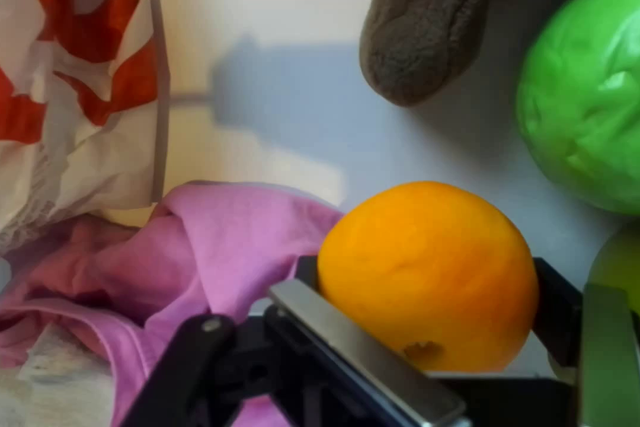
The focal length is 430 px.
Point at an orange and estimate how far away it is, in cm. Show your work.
Location: (429, 255)
Edges: (350, 211), (526, 338)
Size in pixels = sqrt((526 - 350)^2 + (338 - 211)^2) = 217 px
Physical size ≈ 6.6 cm
Distance from the camera = focal length * physical size / size in pixels = 430 * 6.6 / 217 = 13.1 cm
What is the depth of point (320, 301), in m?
0.110
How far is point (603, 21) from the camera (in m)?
0.125
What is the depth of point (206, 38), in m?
0.198
